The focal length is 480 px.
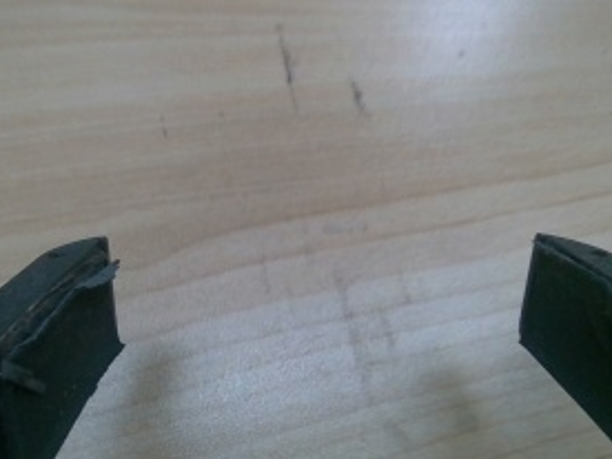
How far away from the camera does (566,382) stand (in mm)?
88

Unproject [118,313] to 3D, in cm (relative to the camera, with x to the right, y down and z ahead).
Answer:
(-4.8, 2.1, 11.9)

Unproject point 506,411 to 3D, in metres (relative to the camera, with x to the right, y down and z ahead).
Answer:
(0.047, 0.043, 0.117)

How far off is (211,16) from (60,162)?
79mm

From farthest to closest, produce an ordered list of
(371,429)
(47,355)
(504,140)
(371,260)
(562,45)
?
1. (562,45)
2. (504,140)
3. (371,260)
4. (371,429)
5. (47,355)

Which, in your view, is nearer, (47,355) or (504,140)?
(47,355)

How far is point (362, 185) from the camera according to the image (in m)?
0.144

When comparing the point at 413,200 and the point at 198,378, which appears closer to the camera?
the point at 198,378

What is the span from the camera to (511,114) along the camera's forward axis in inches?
6.40

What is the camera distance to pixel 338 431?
0.111m

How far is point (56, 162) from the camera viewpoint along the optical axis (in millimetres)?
139

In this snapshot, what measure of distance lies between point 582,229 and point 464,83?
0.061 meters

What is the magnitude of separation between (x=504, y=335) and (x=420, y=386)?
27 millimetres

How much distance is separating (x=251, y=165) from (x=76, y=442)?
86 mm

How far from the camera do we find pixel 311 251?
132mm

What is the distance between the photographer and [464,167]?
0.494ft

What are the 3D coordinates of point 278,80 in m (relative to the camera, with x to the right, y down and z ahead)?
(-0.010, -0.050, 0.162)

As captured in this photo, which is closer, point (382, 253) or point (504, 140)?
point (382, 253)

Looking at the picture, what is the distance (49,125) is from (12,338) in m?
0.105

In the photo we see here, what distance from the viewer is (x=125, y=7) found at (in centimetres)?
17.6

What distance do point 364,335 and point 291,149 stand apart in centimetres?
6.1

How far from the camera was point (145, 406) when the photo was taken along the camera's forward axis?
0.359 feet

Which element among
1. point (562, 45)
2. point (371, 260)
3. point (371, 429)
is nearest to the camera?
point (371, 429)
